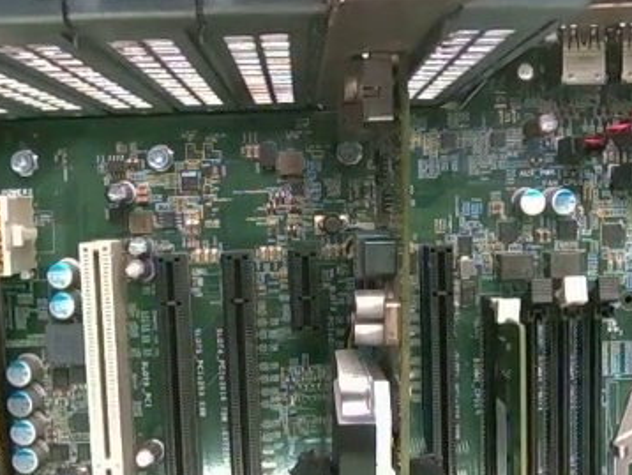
What's the camera's distance to the surface at <272, 399>? Report lengths in millimeters. No need to be exact.
approximately 221 mm
What's the camera's distance to the surface at <537, 419>? Report lengths in millimeters. No need to be exact.
approximately 221 mm
What's the camera's distance to the surface at <16, 408>? Report lengths in millimeters. No need to be exact.
approximately 214 mm
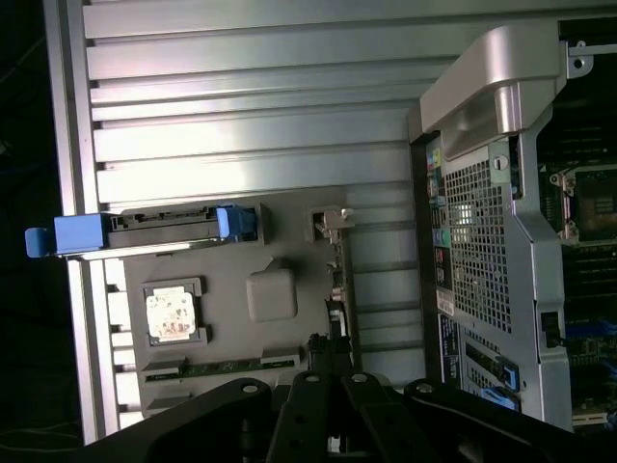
What's the camera's distance to the surface at <487, 235>? Report lengths in millimeters. No need to be exact.
approximately 254 mm
What's the camera's distance to the surface at <554, 379>? Report lengths in millimeters. No need to be exact.
approximately 207 mm
What's the camera's distance to the surface at <404, 285>? Report lengths in millimeters. No need to be exact.
approximately 374 mm
